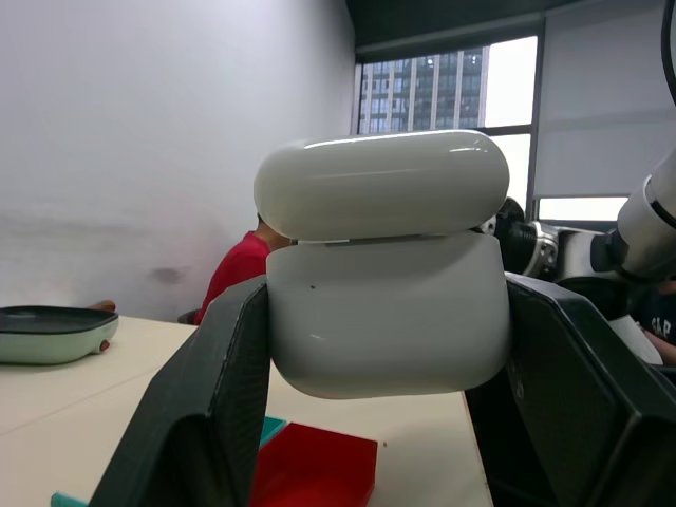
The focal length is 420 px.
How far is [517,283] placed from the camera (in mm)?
88

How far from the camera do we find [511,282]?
8.9cm

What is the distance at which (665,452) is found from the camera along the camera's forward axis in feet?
0.185

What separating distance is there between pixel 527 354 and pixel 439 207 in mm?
33

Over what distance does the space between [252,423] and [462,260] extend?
2.02 inches

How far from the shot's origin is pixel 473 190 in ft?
0.255

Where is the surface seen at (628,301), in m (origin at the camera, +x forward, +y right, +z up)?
(0.335, 0.240, -0.036)

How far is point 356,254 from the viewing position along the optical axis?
0.293 feet

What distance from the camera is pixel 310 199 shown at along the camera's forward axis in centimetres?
8.0

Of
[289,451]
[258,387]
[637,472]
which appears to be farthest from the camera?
[289,451]

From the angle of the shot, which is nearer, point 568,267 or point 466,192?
point 466,192

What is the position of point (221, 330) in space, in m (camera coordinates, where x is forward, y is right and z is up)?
(0.074, -0.020, -0.013)

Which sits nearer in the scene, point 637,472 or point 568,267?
point 637,472

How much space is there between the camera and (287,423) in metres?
0.328

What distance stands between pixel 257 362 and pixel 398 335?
28mm

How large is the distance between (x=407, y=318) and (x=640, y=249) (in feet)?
1.008

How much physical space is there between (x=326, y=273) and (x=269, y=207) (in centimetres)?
1.8

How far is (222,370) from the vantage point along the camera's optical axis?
0.209 ft

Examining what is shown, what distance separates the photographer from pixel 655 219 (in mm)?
285

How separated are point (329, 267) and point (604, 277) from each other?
0.333 meters

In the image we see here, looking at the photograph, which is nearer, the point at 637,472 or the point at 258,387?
the point at 637,472

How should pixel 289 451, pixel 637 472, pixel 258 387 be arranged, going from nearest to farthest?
pixel 637 472 → pixel 258 387 → pixel 289 451

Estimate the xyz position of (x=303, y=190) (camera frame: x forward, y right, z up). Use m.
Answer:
(0.079, -0.006, 0.013)
